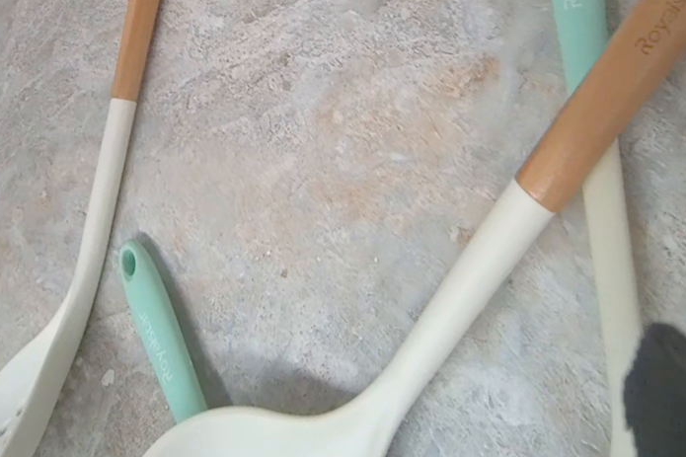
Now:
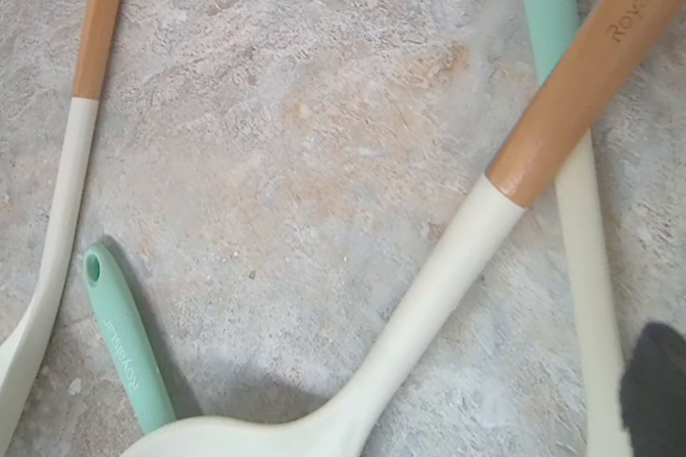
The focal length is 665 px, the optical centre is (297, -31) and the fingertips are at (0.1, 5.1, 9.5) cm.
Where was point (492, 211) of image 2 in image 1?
[520, 216]
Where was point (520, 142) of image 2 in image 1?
[549, 150]
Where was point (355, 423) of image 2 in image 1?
[383, 418]
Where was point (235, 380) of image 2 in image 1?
[266, 374]
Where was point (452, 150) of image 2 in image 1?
[482, 157]
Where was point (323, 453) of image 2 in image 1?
[351, 446]
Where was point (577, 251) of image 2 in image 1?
[604, 256]
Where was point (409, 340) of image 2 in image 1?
[437, 338]
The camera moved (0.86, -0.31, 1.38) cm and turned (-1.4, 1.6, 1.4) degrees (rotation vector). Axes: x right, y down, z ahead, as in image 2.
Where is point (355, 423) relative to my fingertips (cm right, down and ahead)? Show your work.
Same point in image 1: (383, 418)
Lens distortion: small
Corrected for the turn = (383, 418) rotated by (1.4, -1.6, -1.4) degrees = (373, 391)
Disparity in y = 391 - 423 = -32 px
Pixels from centre = 391 - (-31) = 422 px
Depth = (focal length * move down - pixels from centre * move ahead) / disparity = (665 * (-0.31) - 422 * 1.38) / (-32) = (-206.15 - 582.36) / (-32) = -788.51 / (-32) = 24.6 cm
Right of the camera ≈ 2.2 cm
Down from the camera ≈ 15.6 cm
Offset = (right, down, depth) - fingertips = (2.2, 15.6, 24.6) - (0.1, 5.1, 9.5) = (2.1, 10.5, 15.1) cm
Between the fingers? no
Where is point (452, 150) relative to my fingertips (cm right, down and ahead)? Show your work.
Same point in image 1: (482, 157)
Lens distortion: small
Corrected for the turn = (482, 157) rotated by (1.4, -1.6, -1.4) degrees = (465, 134)
Disparity in y = 134 - 150 = -16 px
Pixels from centre = 134 - (-31) = 165 px
Depth = (focal length * move down - pixels from centre * move ahead) / disparity = (665 * (-0.31) - 165 * 1.38) / (-16) = (-206.15 - 227.7) / (-16) = -433.85 / (-16) = 27.1 cm
Right of the camera ≈ 6.3 cm
Down from the camera ≈ 6.9 cm
Offset = (right, down, depth) - fingertips = (6.3, 6.9, 27.1) - (0.1, 5.1, 9.5) = (6.2, 1.8, 17.6) cm
Between the fingers? no
